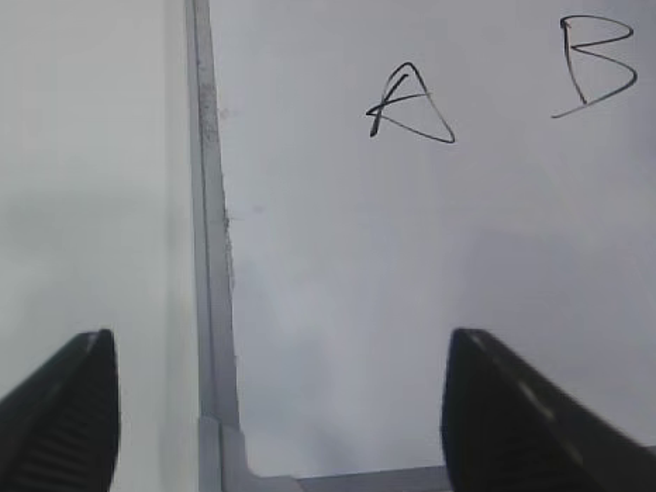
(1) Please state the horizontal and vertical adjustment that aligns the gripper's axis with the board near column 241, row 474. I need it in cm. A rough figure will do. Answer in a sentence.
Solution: To line the gripper up with the board near column 241, row 474 in its own frame, it should move 1 centimeter left and 12 centimeters down.
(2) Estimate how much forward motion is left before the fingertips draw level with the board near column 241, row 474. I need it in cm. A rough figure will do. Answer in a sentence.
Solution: The board near column 241, row 474 lies ahead of the gripper tips, along the gripper axis, by 11 centimeters.
